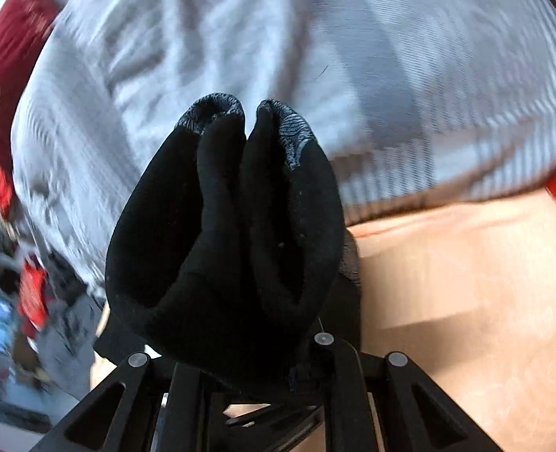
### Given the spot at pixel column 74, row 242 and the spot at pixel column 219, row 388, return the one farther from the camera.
spot at pixel column 74, row 242

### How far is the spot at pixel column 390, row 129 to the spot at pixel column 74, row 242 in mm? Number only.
713

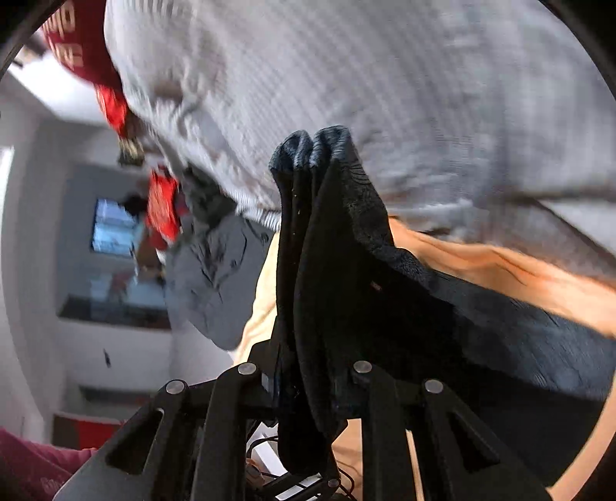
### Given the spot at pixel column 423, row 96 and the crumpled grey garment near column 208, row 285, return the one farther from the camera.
crumpled grey garment near column 208, row 285

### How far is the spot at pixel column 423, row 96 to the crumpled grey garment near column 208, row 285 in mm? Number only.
734

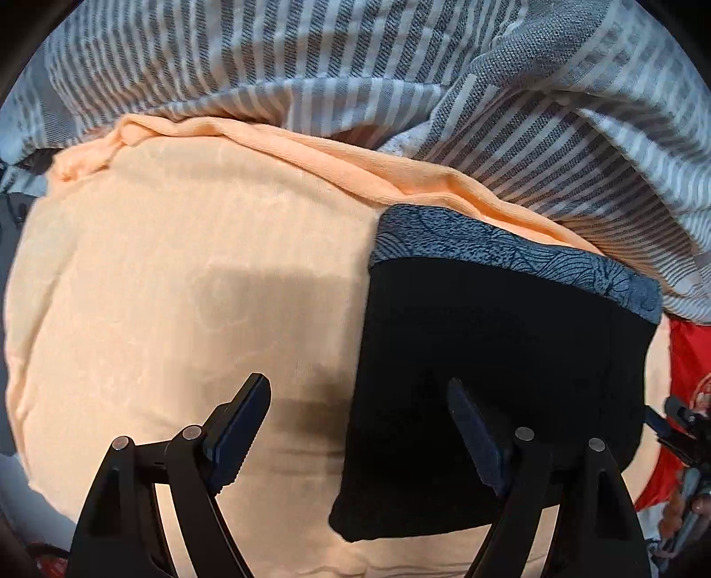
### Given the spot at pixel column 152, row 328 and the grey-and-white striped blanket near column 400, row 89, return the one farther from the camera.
spot at pixel column 152, row 328

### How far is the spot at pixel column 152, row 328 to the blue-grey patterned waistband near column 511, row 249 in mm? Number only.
235

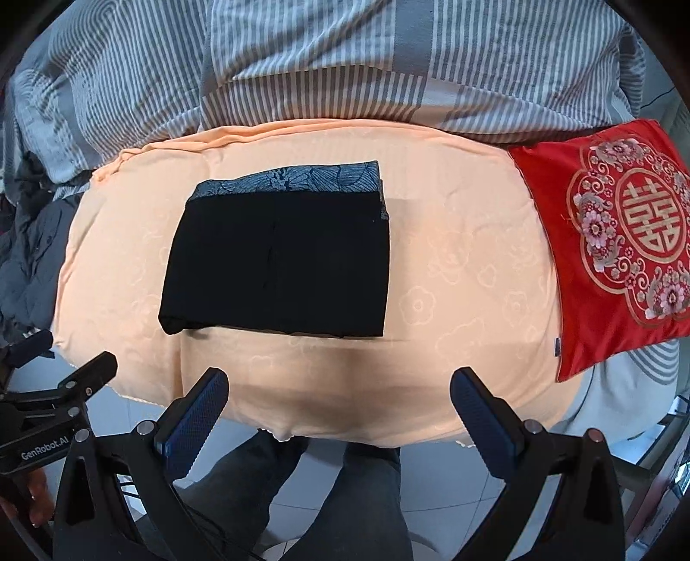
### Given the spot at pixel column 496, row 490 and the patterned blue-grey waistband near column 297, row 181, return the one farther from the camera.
spot at pixel column 496, row 490

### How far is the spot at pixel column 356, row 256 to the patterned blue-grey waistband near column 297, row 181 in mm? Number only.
111

